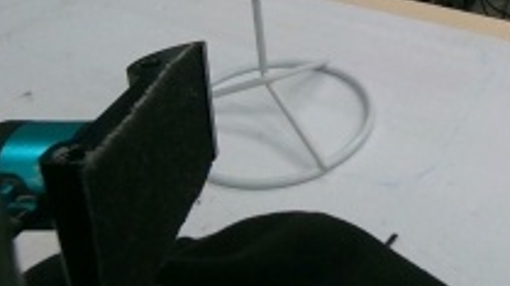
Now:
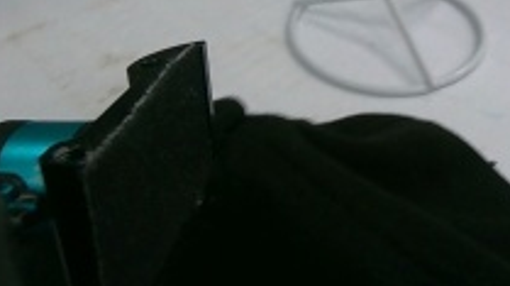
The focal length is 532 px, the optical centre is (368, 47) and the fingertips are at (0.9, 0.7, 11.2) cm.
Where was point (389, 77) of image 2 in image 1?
[280, 165]
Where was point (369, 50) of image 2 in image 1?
[257, 140]
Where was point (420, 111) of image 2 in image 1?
[316, 196]
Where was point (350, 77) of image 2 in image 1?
[239, 174]
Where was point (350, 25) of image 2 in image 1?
[235, 119]
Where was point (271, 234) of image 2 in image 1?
out of view
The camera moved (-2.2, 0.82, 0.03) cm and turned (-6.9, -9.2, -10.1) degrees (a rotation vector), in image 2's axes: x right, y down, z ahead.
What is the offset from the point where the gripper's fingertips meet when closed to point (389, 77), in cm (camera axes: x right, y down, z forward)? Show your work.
Match in image 1: (280, 165)
Lens distortion: small
Without the rotation = (280, 165) rotated by (6.9, 9.2, 10.1) degrees = (354, 89)
Shift in x = 354 - 389 = -35 px
Pixels from centre = 354 - 368 = -14 px
Depth = (focal length * move right - pixels from centre * move ahead) / shift = (532 * (-2.2) - (-14) * 0.03) / (-35) = (-1170.4 - (-0.42)) / (-35) = -1169.98 / (-35) = 33.4 cm
Right of the camera = (x - centre x) * depth / focal length = (389 - 368) * 33.4 / 532 = 1.3 cm
Down from the camera = (y - centre y) * depth / focal length = (77 - 47) * 33.4 / 532 = 1.9 cm
Offset = (right, down, depth) - fingertips = (1.3, 1.9, 33.4) - (0.9, 0.7, 11.2) = (0.4, 1.2, 22.2) cm
Would closing now pinch that exact spot? no
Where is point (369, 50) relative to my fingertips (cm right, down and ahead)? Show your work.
Match in image 1: (257, 140)
Lens distortion: small
Without the rotation = (257, 140) rotated by (6.9, 9.2, 10.1) degrees = (336, 61)
Shift in x = 336 - 369 = -33 px
Pixels from centre = 336 - 368 = -32 px
Depth = (focal length * move right - pixels from centre * move ahead) / shift = (532 * (-2.2) - (-32) * 0.03) / (-33) = (-1170.4 - (-0.96)) / (-33) = -1169.44 / (-33) = 35.4 cm
Right of the camera = (x - centre x) * depth / focal length = (369 - 368) * 35.4 / 532 = 0.1 cm
Down from the camera = (y - centre y) * depth / focal length = (50 - 47) * 35.4 / 532 = 0.2 cm
Offset = (right, down, depth) - fingertips = (0.1, 0.2, 35.4) - (0.9, 0.7, 11.2) = (-0.8, -0.5, 24.2) cm
Would closing now pinch that exact spot? no
